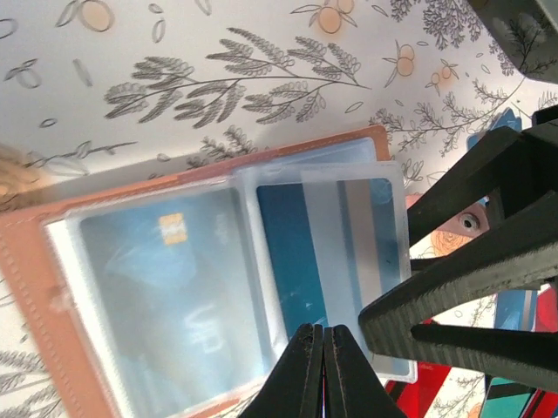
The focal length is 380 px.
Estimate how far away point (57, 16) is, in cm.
11.4
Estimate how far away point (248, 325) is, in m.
0.155
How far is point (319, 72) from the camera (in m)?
0.164
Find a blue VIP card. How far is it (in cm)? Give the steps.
Position in the image: (171, 263)
Edges: (107, 321), (255, 287)
Apparent size = √((255 - 107)² + (321 - 287)²) = 152 px
Actual size ≈ 5.3 cm
Distance = focal length × actual size / apparent size = 380 × 5.3 / 152 = 13.2 cm
